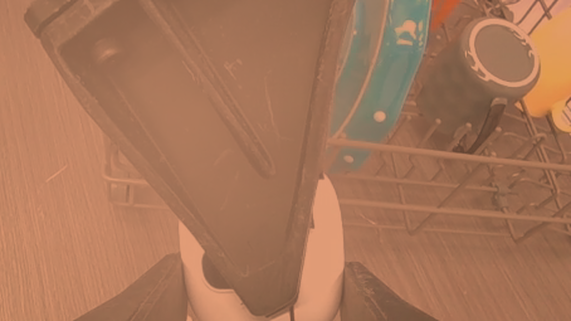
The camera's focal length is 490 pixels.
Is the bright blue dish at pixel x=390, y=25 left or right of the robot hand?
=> right
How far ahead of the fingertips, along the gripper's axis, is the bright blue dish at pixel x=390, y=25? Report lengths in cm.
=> 20.1cm
